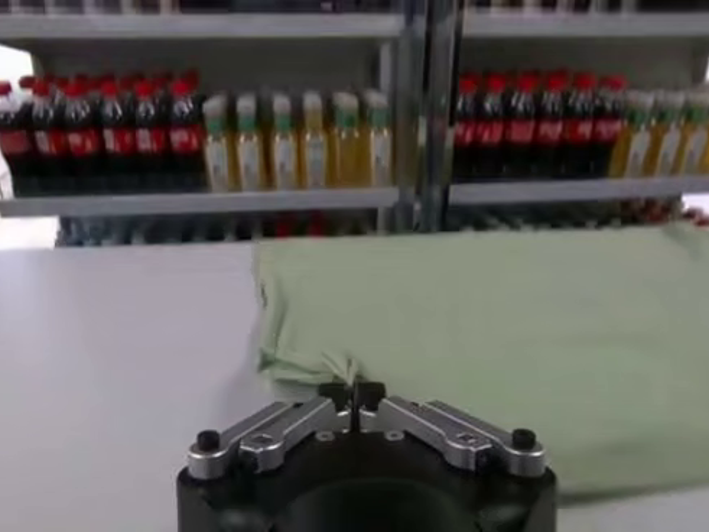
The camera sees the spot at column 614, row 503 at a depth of 24.6 centimeters.
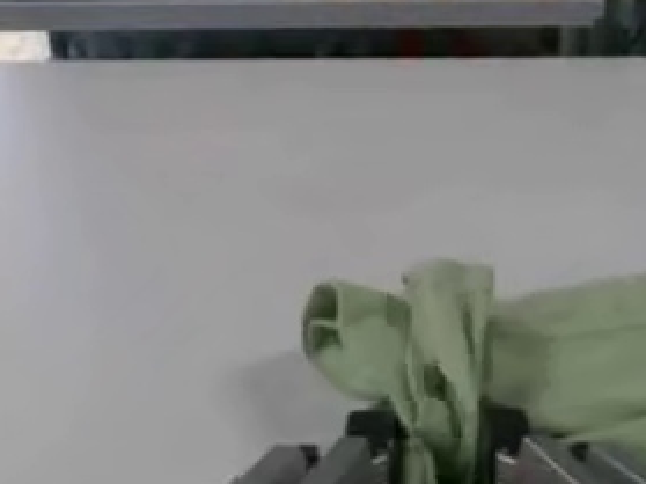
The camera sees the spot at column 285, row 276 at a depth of 33.0 centimeters.
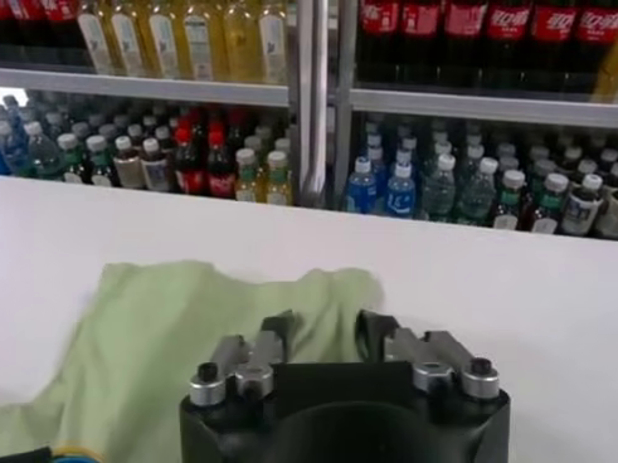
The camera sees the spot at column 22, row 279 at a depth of 26.9 centimeters.
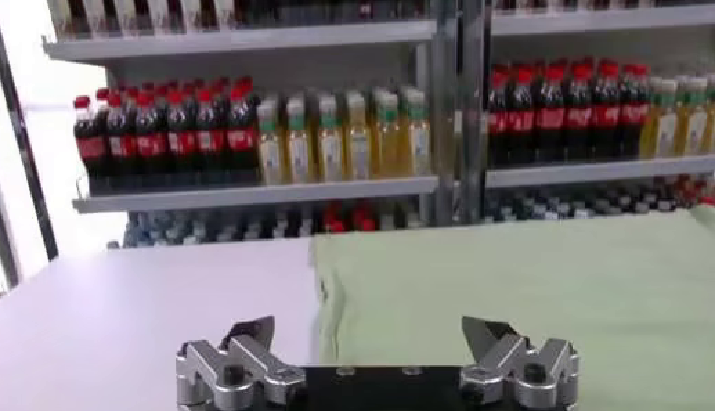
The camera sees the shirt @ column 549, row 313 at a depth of 41.6 centimeters.
